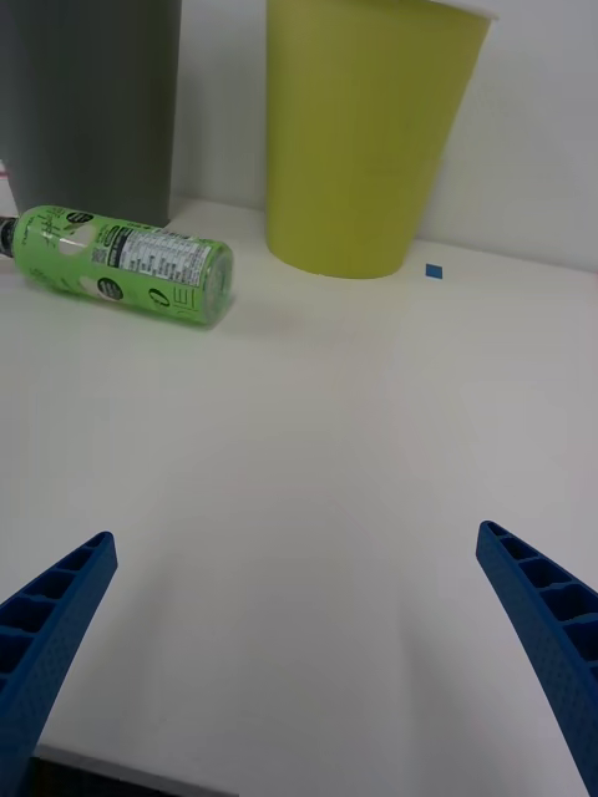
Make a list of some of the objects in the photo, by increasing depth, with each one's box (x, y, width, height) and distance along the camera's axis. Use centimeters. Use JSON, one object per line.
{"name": "green bottle", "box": [0, 205, 233, 120], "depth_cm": 34.9}
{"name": "yellow bin", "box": [267, 0, 225, 278], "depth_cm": 39.2}
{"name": "dark gray bin", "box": [0, 0, 181, 225], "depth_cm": 41.5}
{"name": "blue square sticker", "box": [426, 264, 18, 15], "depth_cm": 54.7}

